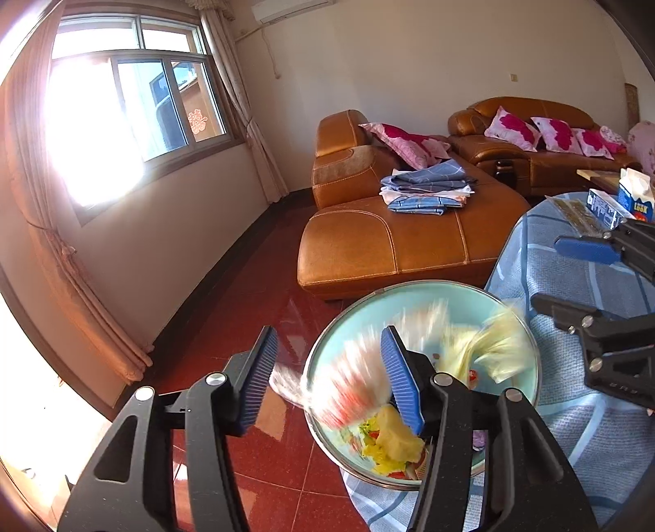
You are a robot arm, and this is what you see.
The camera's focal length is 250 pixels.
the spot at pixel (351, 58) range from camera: 187.2 centimeters
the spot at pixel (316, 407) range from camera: 19.3 centimeters
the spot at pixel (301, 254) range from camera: 98.6 centimeters
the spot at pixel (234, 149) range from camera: 207.4 centimeters
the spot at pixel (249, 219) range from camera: 226.5 centimeters
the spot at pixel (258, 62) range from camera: 197.4 centimeters
